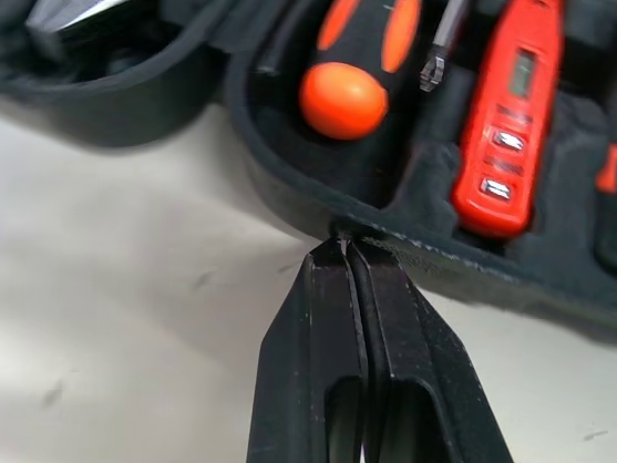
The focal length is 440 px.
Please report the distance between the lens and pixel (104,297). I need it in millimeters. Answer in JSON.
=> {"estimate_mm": 98}
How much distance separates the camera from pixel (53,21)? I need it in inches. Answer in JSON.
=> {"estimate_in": 3.9}
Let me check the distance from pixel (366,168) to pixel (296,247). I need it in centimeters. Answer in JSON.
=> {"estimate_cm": 2.6}
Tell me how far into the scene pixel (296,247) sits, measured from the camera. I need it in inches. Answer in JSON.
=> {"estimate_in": 4.2}
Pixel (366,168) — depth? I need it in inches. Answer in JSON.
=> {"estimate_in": 4.2}
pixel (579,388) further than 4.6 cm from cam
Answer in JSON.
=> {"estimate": true}
